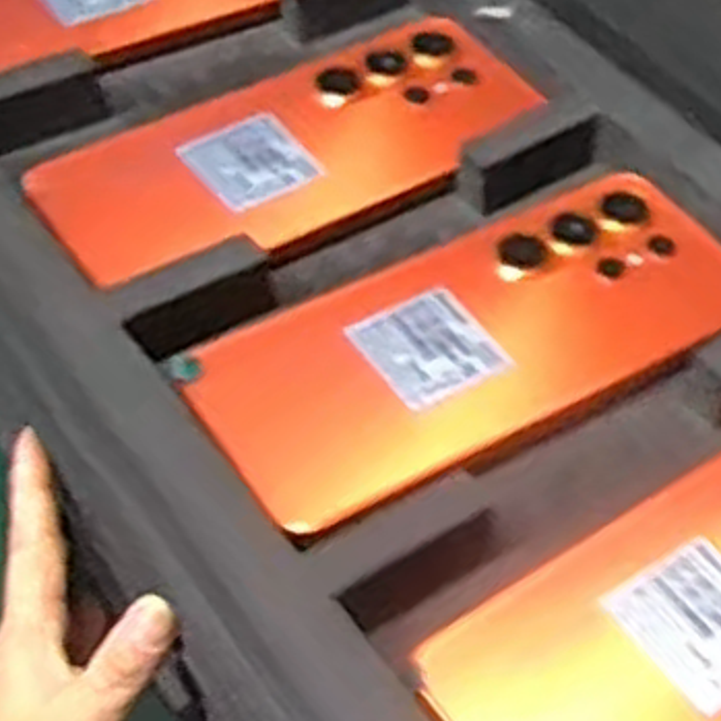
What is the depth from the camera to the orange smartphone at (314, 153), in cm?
43.6
